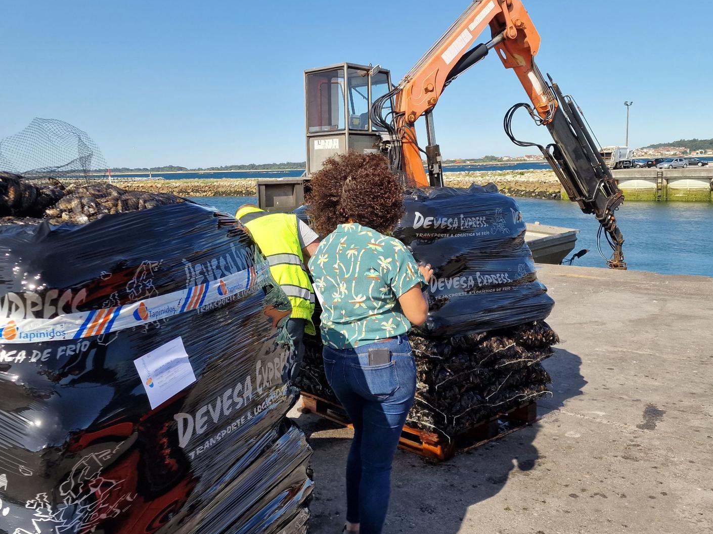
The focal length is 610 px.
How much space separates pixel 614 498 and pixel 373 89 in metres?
5.86

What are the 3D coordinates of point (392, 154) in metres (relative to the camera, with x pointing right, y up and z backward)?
(0.43, 1.39, -7.55)

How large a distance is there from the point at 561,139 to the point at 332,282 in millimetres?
8625

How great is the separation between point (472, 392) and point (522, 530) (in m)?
0.91

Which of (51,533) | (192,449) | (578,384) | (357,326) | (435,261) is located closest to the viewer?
(51,533)

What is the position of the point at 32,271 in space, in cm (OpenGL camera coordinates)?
(-71, -1, -130)

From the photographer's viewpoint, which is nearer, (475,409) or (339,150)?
(475,409)

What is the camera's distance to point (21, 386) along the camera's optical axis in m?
1.28

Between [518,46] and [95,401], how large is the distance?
28.6ft

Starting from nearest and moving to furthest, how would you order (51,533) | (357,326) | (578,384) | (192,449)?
1. (51,533)
2. (192,449)
3. (357,326)
4. (578,384)

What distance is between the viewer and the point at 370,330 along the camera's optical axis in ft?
8.12

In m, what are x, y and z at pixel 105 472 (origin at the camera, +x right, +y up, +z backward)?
(-0.58, -0.47, -1.38)

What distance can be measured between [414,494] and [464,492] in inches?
11.1

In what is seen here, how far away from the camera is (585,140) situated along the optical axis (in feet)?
34.5

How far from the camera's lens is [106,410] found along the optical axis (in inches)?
53.9

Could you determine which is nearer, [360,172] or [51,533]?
[51,533]

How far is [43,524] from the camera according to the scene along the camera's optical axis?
1294 millimetres

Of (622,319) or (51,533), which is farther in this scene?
(622,319)

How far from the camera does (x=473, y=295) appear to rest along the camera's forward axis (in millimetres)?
3872

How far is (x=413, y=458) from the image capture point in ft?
12.7

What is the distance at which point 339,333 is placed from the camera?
254 cm

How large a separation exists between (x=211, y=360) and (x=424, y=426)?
2.29 meters

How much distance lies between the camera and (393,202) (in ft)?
8.66
